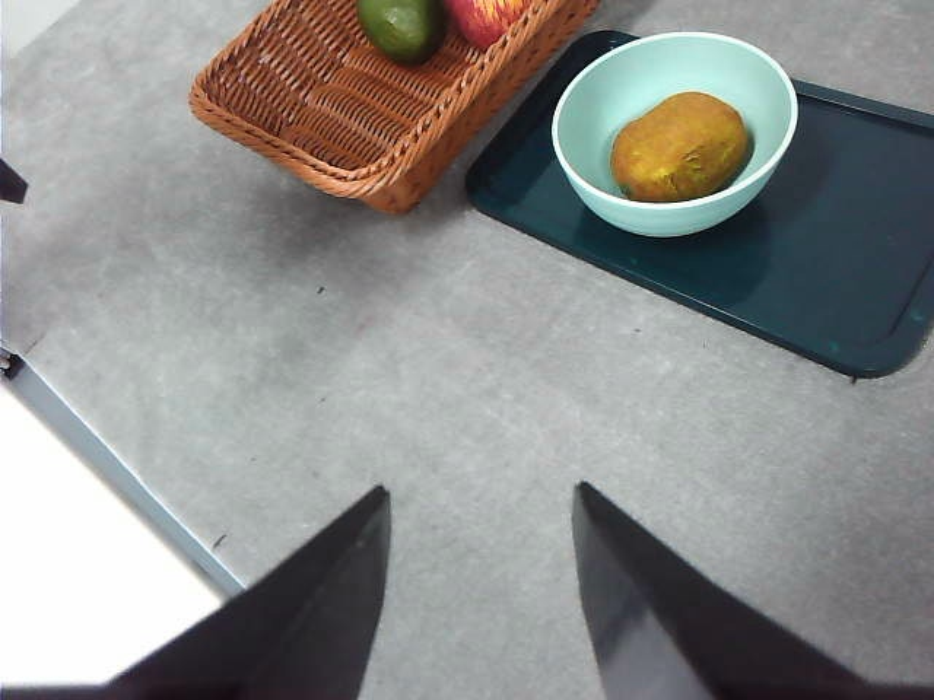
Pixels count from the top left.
If I'm the end effector, what's the offset to the fruit seen at (682, 152) from my fingertips (inches)?
right 4 / up 2 / forward 10
If I'm the end effector, what's the offset to the bowl seen at (628, 80) from my fingertips (inches)?
right 3 / up 3 / forward 12
Euclidean distance, fingertips → the dark tray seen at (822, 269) (inches)?
11
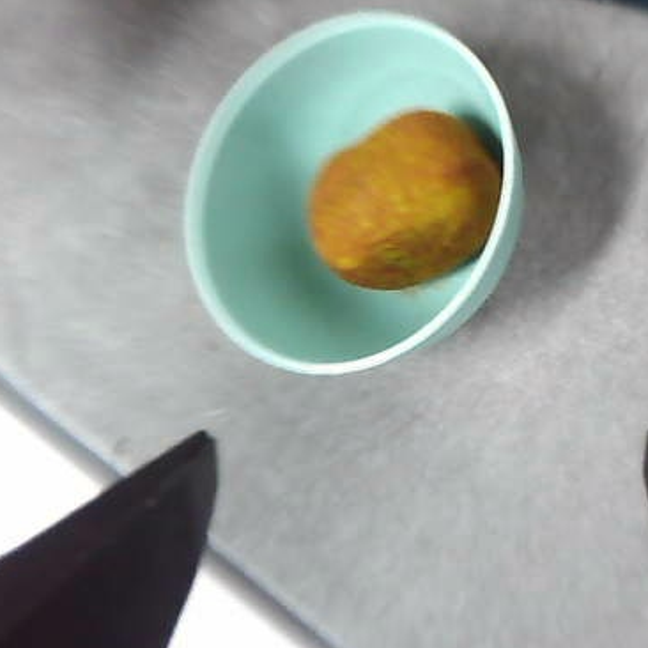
If I'm the end effector, what's the offset to the bowl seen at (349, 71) from my fingertips (inches)?
left 1 / up 1 / forward 7
Euclidean distance, fingertips → the golden-brown fruit (inches)?
6
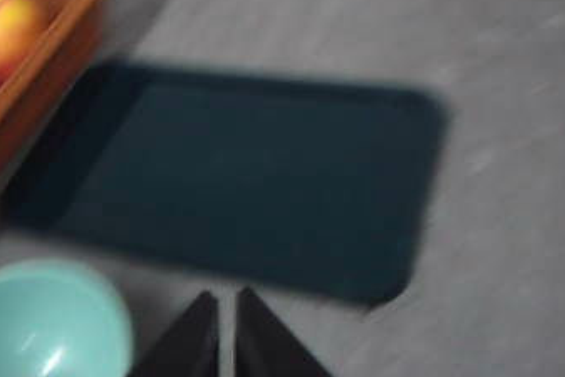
If I'm the end effector, what's the offset to the bowl seen at (20, 354) from my fingertips (inches)?
left 4 / down 7 / forward 9
